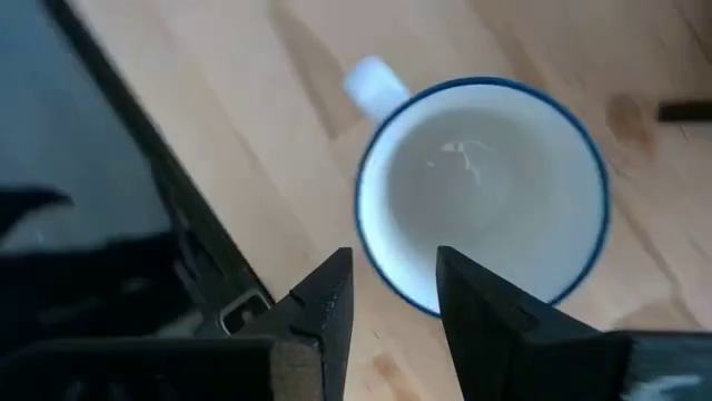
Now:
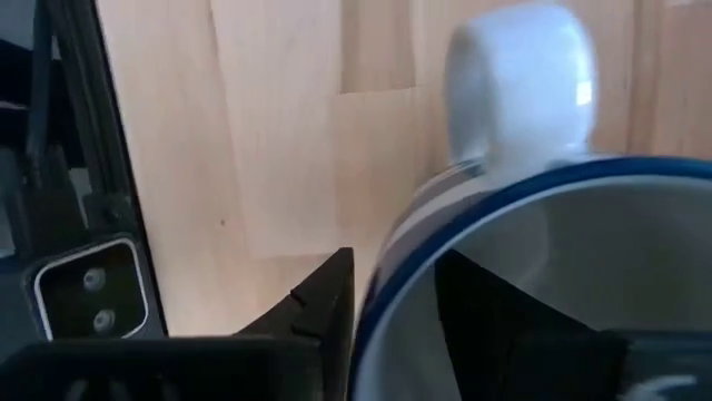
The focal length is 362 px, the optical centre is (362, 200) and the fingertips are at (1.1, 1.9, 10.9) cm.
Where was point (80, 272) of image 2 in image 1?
[238, 313]
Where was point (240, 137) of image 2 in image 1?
[286, 192]
